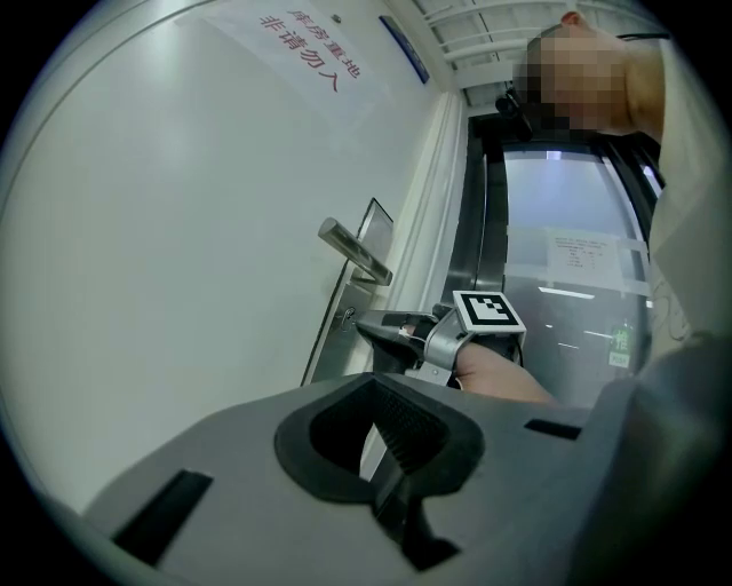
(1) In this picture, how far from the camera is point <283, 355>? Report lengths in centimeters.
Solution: About 20.4 centimeters.
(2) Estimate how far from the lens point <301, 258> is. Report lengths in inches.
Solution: About 8.2 inches.
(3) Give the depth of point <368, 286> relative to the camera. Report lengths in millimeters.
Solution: About 288 millimeters.
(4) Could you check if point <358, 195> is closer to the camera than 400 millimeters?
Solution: Yes.
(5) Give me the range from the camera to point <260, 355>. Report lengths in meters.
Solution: About 0.181 meters.
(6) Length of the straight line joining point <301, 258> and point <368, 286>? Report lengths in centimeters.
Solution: About 12.2 centimeters.
